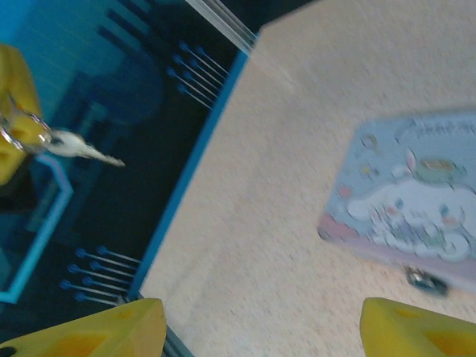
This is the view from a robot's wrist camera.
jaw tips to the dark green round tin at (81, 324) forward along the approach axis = Dark green round tin not visible.
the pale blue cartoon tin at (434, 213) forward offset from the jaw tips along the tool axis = 13.5 centimeters.
